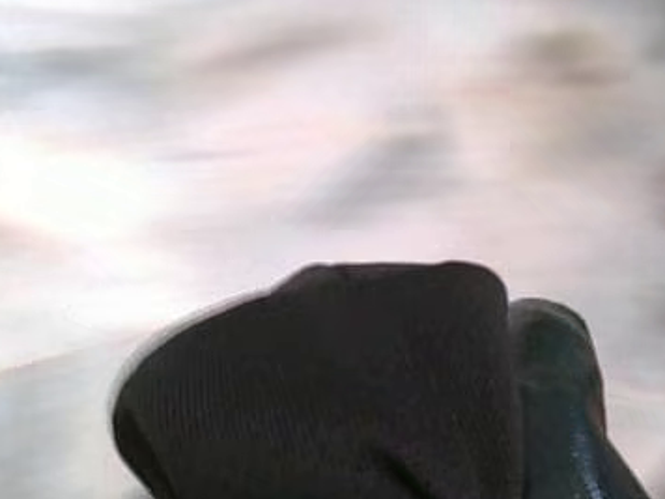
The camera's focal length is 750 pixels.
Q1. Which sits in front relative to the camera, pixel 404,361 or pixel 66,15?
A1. pixel 404,361

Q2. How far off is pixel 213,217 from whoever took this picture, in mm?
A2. 828 mm

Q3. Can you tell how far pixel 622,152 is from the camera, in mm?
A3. 925 mm

